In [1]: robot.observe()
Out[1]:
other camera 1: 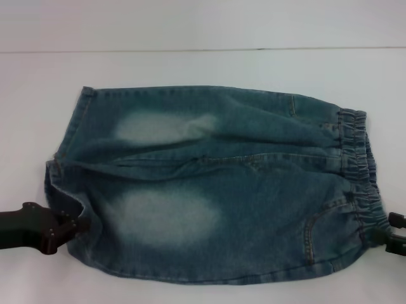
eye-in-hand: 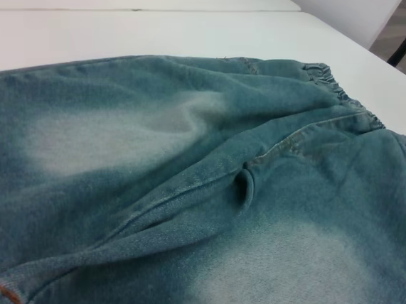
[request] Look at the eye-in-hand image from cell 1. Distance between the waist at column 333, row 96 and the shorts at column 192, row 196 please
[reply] The 3D distance between the waist at column 333, row 96 and the shorts at column 192, row 196 comes to 0.279 metres.
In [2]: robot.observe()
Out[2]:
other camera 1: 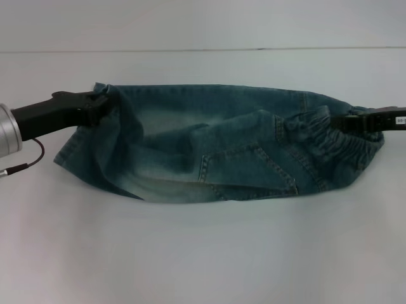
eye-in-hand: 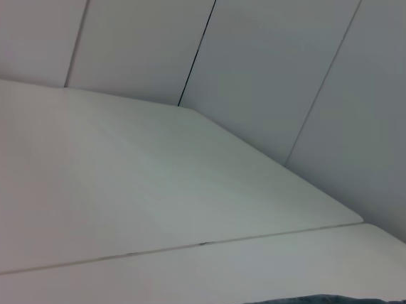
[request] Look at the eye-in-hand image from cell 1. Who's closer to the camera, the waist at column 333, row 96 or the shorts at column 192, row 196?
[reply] Looking at the waist at column 333, row 96 and the shorts at column 192, row 196, the camera sits closer to the shorts.
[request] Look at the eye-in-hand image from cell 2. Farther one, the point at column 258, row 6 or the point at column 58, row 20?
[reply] For the point at column 258, row 6 versus the point at column 58, row 20, the deeper object is the point at column 258, row 6.
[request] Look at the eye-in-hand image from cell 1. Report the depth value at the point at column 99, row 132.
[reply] Looking through the camera, the point at column 99, row 132 is about 0.328 metres away.
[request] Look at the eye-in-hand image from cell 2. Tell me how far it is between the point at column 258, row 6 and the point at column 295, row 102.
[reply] Going straight from the point at column 258, row 6 to the point at column 295, row 102 covers 0.274 metres.
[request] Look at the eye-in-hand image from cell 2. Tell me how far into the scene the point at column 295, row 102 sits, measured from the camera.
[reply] From where the picture was taken, the point at column 295, row 102 is about 1.050 metres away.
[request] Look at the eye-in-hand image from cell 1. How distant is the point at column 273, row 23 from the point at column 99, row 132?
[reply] The point at column 273, row 23 lies at a distance from the point at column 99, row 132 of about 0.497 metres.
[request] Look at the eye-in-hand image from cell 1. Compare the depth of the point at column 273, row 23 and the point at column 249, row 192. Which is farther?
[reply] Between the point at column 249, row 192 and the point at column 273, row 23, the one that lies farther from the camera is the point at column 273, row 23.
